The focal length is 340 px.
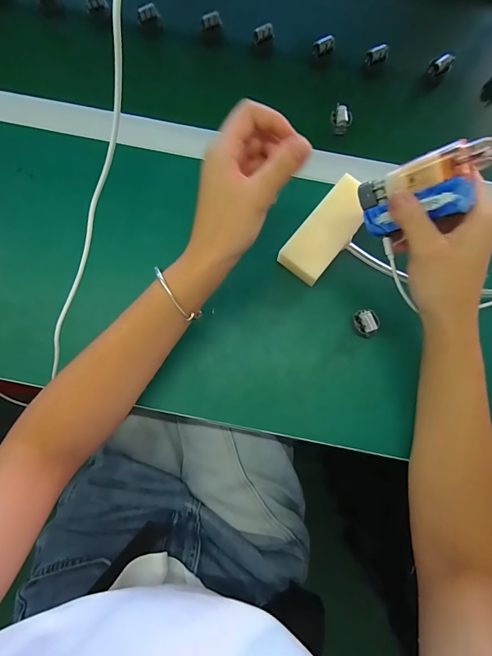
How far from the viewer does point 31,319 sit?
384mm

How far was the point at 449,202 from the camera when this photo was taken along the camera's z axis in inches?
9.96

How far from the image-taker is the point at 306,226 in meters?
0.364

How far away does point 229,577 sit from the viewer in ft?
1.278

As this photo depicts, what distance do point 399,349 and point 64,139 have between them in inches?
17.56

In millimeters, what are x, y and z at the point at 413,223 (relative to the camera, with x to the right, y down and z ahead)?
(131, -82, 264)

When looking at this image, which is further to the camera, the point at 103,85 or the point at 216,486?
the point at 103,85

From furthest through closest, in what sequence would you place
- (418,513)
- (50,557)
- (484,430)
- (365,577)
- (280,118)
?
(365,577)
(50,557)
(418,513)
(484,430)
(280,118)

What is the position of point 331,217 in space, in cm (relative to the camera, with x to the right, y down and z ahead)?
(9.2, -11.9, 36.2)

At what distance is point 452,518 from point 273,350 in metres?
0.221

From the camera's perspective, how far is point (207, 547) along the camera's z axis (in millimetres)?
410

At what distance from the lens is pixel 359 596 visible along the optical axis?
819 millimetres

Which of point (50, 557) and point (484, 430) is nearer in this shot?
point (484, 430)

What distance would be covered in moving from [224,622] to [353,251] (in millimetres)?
363

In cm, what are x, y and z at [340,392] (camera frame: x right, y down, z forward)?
(10.0, 6.8, 35.6)

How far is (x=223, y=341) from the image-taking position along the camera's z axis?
363mm

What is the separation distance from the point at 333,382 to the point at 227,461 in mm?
174

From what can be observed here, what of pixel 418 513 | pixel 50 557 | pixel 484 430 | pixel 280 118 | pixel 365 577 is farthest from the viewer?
pixel 365 577

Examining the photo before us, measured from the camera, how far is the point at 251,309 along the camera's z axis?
0.373 meters

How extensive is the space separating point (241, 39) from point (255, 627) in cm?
65.1

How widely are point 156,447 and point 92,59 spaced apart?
555mm

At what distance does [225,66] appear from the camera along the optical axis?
1.542 feet
